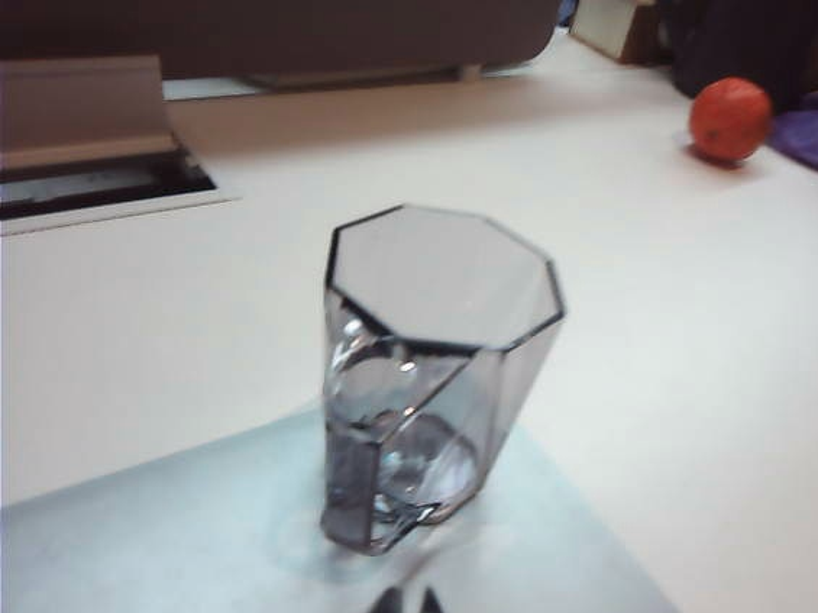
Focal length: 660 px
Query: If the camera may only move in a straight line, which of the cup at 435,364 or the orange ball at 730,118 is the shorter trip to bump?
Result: the cup
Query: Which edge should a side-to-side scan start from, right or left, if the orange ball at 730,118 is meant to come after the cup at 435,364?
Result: left
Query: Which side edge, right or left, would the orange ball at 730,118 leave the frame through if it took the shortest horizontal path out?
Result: right
